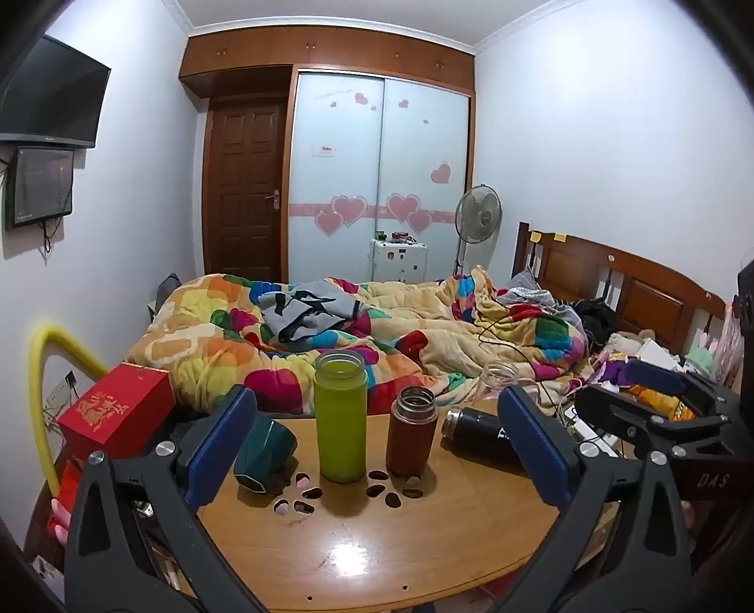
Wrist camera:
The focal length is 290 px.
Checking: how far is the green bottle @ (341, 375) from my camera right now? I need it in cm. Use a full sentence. The green bottle @ (341, 375) lies at roughly 29.5 centimeters from the camera.
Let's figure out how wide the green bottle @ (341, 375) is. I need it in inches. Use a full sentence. Side to side, the width of the green bottle @ (341, 375) is about 2.3 inches.
